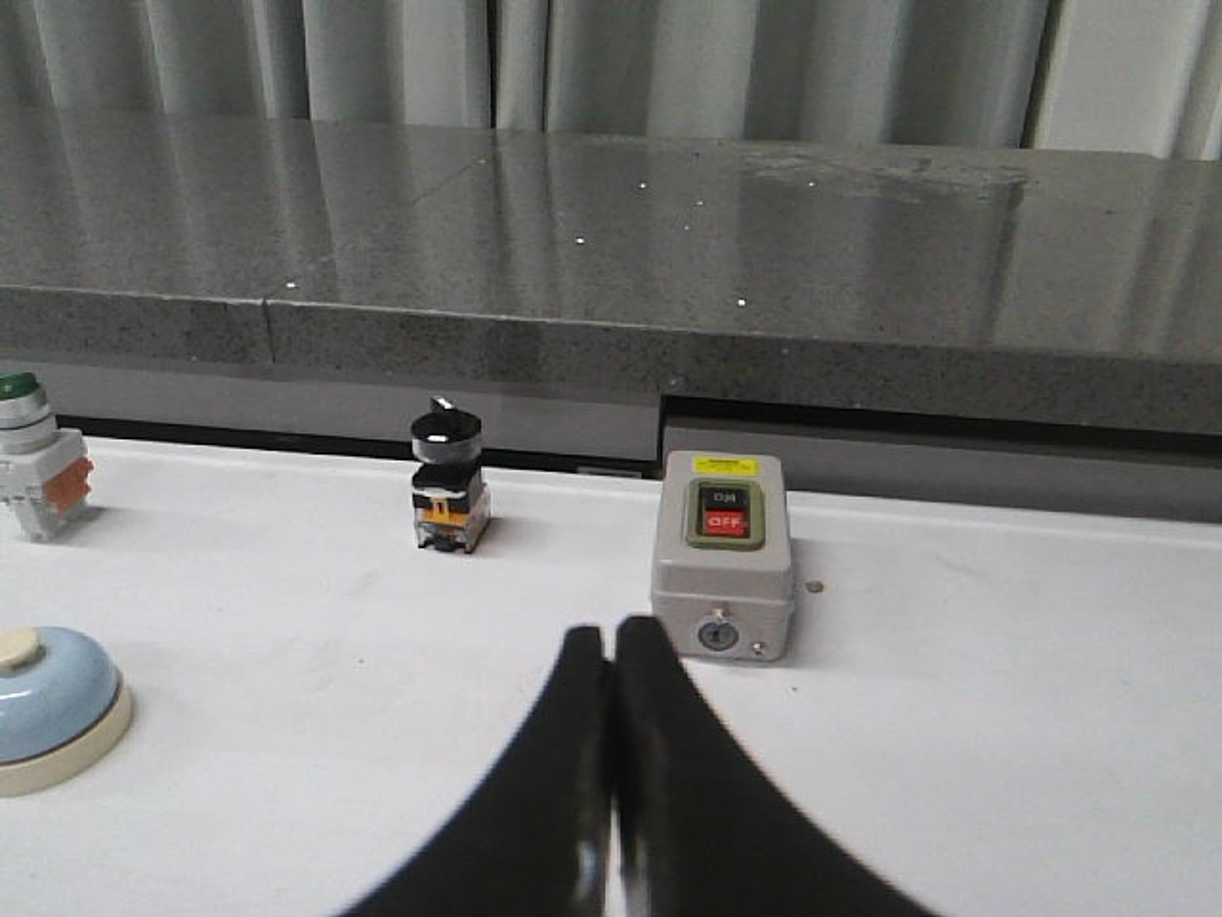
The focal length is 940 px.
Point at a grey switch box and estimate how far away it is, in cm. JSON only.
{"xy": [722, 558], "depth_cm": 38.5}
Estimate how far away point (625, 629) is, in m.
0.108
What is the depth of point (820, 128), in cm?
109.5
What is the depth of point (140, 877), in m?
0.305
